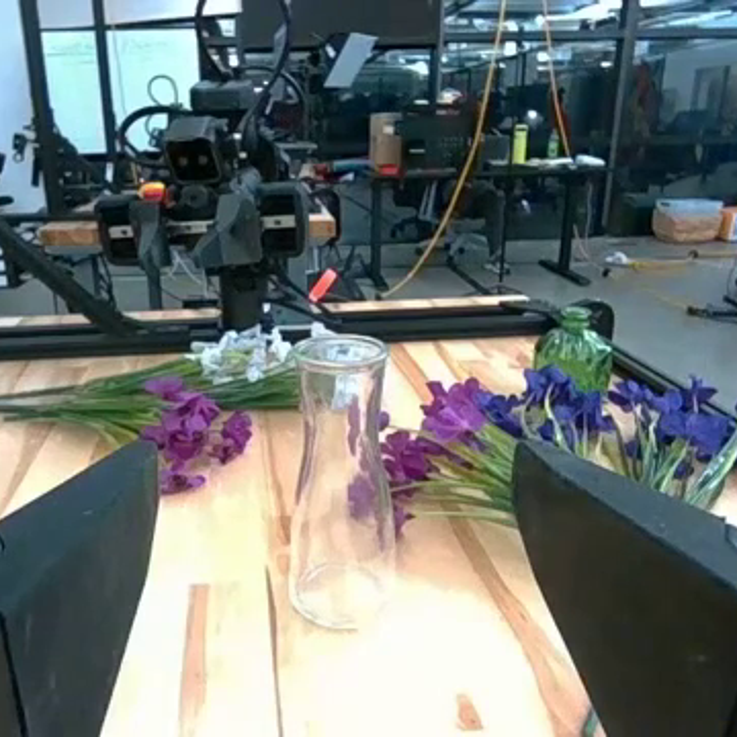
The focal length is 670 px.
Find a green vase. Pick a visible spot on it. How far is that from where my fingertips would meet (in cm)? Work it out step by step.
Where the fingertips would meet: at (351, 474), depth: about 10.9 cm
Green vase: at (572, 349), depth: about 58.1 cm
Forward = object depth - fingertip depth = 58.1 - 10.9 = 47.2 cm
Right of the fingertips: about 24.0 cm
Down from the fingertips: about -2.9 cm
Straight-line distance = sqrt(forward^2 + right^2 + down^2) = sqrt(47.2^2 + 24.0^2 + (-2.9)^2) = 53.0 cm
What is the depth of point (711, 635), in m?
0.066
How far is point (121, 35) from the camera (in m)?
2.865
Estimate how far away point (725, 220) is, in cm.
402.4
